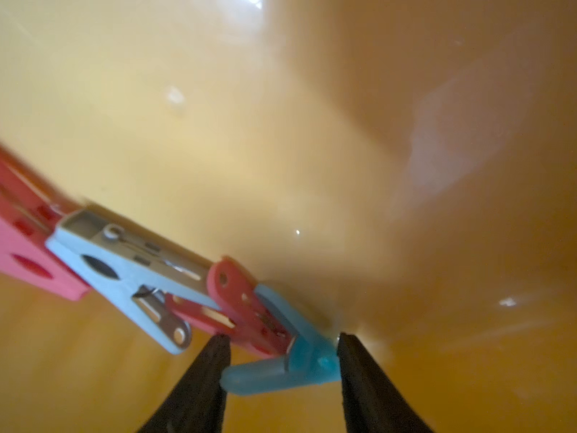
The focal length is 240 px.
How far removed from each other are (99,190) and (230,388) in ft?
0.25

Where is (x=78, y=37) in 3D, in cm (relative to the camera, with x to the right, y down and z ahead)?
(-4.3, -3.4, 4.8)

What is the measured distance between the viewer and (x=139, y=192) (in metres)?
0.07

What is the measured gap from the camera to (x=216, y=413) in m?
0.08

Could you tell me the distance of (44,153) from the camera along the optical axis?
6.7 centimetres

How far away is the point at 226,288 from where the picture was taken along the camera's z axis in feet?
0.29

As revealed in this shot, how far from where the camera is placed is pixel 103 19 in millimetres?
46

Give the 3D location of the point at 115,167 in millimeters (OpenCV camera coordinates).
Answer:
(-49, -13, 68)

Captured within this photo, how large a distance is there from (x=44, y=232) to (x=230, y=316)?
0.219 feet

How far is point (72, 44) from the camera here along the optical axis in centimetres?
4.9

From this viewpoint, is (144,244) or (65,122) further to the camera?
(144,244)

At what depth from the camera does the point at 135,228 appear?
0.282ft

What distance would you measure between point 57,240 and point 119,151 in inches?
1.40

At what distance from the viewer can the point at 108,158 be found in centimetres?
6.6

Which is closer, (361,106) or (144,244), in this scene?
(361,106)

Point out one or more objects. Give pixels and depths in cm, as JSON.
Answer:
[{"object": "blue pin", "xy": [307, 360], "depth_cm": 9.4}, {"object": "grey pin", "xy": [120, 270], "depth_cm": 7.8}]

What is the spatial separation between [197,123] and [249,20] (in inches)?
0.90

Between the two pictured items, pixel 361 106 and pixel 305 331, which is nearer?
pixel 361 106
